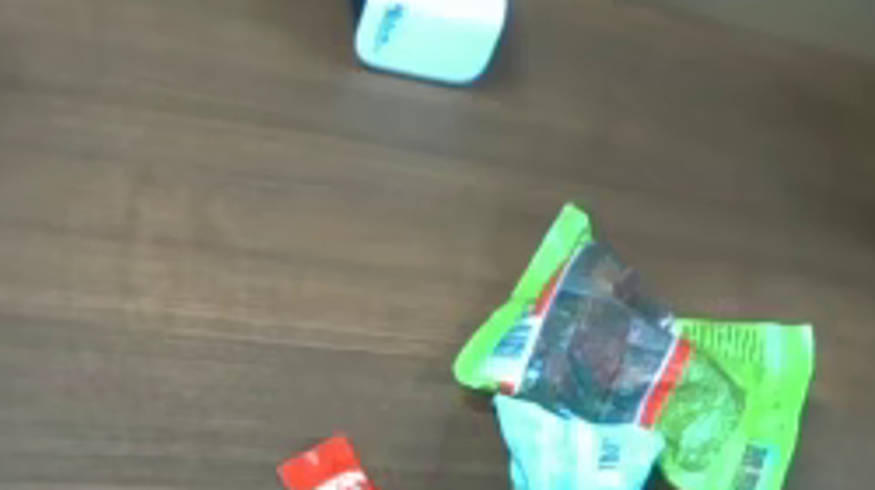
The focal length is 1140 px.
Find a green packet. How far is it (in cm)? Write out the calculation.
Location: (582, 348)
Edges: (513, 293), (797, 437)
Size in pixels = sqrt((797 - 513)^2 + (437 - 293)^2) = 318 px
Actual size ≈ 16.5 cm
Distance = focal length * actual size / size in pixels = 1140 * 16.5 / 318 = 59.2 cm
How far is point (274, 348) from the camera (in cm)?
53.1
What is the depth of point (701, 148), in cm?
79.6
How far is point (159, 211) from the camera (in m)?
0.56
